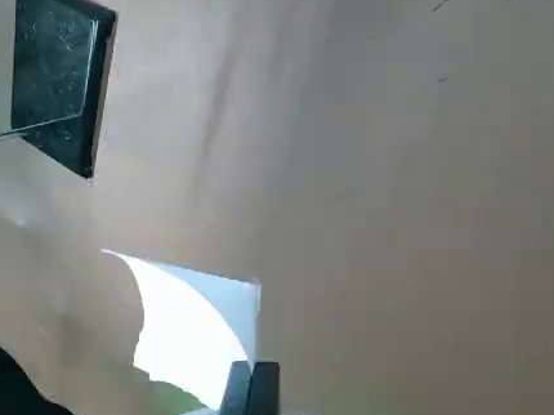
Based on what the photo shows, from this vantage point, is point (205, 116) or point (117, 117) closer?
point (205, 116)

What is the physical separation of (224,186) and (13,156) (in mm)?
344

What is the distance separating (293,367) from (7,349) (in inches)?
23.24

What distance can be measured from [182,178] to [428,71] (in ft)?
0.95

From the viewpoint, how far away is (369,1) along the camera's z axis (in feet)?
1.33

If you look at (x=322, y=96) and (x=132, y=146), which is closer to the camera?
(x=322, y=96)

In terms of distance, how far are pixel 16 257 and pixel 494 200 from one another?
2.267ft

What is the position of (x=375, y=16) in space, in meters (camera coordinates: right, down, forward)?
(0.081, -0.157, 0.408)

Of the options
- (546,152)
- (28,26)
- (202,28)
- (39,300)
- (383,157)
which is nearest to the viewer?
(546,152)

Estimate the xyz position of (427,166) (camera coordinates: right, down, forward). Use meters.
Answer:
(0.131, -0.035, 0.431)

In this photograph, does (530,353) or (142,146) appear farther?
(142,146)

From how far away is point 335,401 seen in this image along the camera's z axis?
0.58m

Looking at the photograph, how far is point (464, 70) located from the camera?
391 mm

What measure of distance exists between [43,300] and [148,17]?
494 mm

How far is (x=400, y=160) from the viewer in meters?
0.44

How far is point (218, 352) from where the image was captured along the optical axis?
0.23 metres

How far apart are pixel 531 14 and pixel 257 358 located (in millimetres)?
460

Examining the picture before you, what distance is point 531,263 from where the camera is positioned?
41.9 centimetres

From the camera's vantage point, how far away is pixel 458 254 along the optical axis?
44.6 centimetres

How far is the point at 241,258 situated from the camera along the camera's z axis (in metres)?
0.56

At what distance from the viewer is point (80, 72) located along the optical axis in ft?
1.82

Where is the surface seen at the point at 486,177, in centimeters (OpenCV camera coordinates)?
(17.5, -2.5, 41.2)

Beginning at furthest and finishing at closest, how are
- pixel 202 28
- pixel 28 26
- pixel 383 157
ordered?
pixel 28 26 > pixel 202 28 > pixel 383 157
